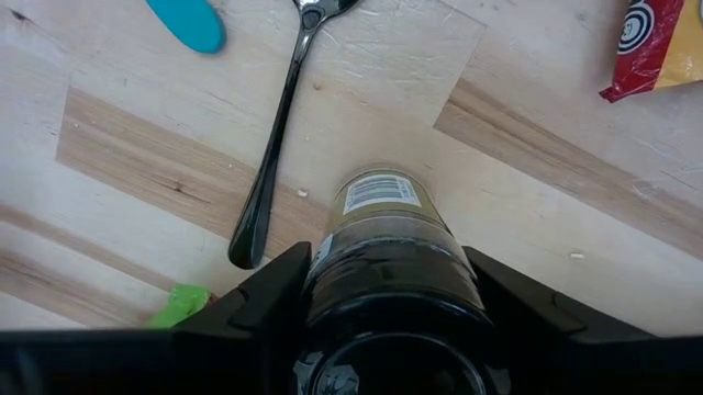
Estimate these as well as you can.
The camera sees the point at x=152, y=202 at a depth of 171 millimetres.
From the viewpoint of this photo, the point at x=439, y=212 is 162 millimetres away.
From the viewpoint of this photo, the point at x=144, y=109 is 157 millimetres away.
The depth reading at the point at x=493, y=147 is 152 millimetres.
